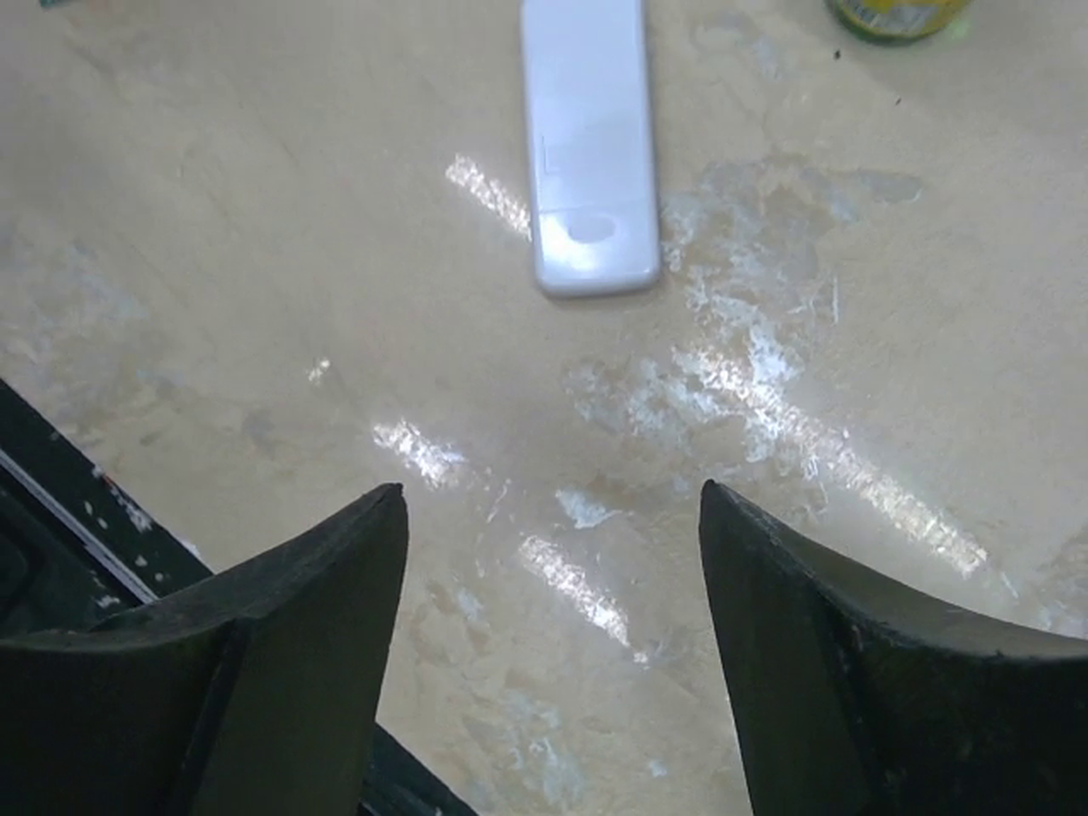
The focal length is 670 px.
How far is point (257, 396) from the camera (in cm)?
32.1
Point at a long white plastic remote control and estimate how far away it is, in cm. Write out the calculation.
Position in the image: (583, 46)
Endpoints: (529, 149), (652, 143)
Apparent span = sqrt((652 - 529)**2 + (149 - 143)**2) = 123 px
True span ~ 5.2 cm
Depth = focal length * true span / apparent span = 670 * 5.2 / 123 = 28.3 cm
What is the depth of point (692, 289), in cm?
29.1
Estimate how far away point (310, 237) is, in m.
0.318
